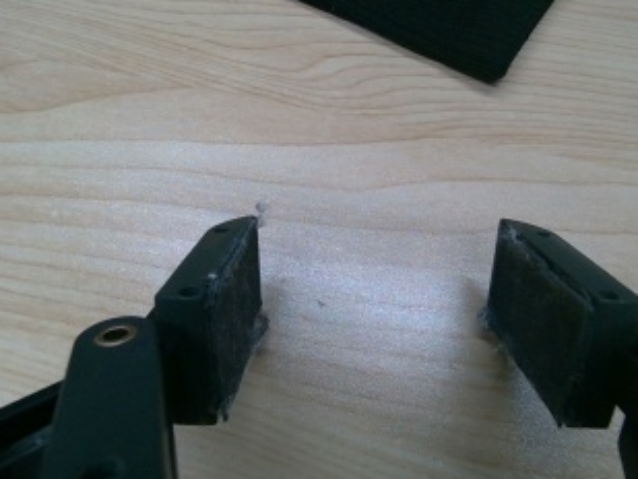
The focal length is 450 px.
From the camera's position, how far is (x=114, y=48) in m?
0.155

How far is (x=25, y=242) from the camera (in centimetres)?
11.8

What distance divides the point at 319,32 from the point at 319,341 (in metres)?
0.110

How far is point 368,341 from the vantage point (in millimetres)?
102

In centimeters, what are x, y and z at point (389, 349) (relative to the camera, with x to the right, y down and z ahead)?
(1.6, 2.5, 10.1)

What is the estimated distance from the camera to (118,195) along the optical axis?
0.408 feet

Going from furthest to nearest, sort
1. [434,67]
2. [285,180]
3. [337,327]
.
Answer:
[434,67], [285,180], [337,327]

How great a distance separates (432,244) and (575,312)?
0.163 feet

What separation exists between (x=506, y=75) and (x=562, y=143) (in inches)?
1.22

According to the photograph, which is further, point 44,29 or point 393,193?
point 44,29

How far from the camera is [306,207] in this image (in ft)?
0.394

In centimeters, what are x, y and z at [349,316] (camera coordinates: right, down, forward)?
(0.7, 1.8, 10.5)

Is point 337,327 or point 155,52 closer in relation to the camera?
point 337,327

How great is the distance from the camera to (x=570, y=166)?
0.124 m

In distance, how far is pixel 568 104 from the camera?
0.446ft

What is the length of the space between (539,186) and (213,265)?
9.5cm

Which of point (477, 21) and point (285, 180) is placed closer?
point (285, 180)

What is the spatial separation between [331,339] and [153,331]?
5.0 centimetres

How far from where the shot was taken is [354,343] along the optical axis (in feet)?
0.333

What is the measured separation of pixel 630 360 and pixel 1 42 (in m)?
0.201

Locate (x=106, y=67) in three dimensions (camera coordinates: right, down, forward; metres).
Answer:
(-0.070, -0.057, 0.150)

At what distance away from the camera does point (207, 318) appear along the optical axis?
61mm

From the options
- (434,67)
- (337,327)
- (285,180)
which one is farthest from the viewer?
(434,67)
